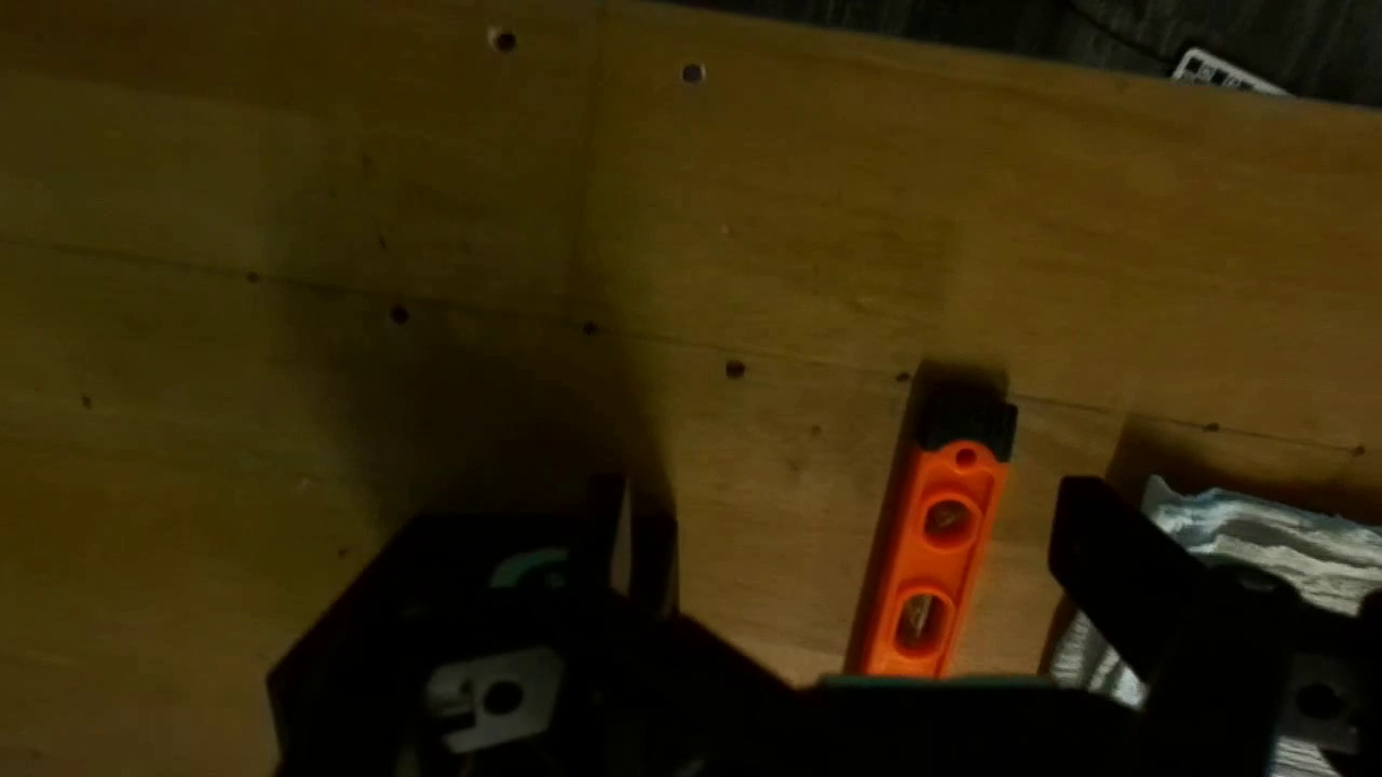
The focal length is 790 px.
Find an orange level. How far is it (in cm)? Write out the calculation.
Pixel: (962, 444)
Opposite edges: (892, 525), (983, 548)
Size in the image = sqrt((983 - 892)^2 + (548 - 525)^2) = 94 px
Actual size: about 4.4 cm
Distance = focal length * actual size / size in the image = 790 * 4.4 / 94 = 37.0 cm
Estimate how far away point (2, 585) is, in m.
0.424
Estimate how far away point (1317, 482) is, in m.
0.373
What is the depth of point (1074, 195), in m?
0.341
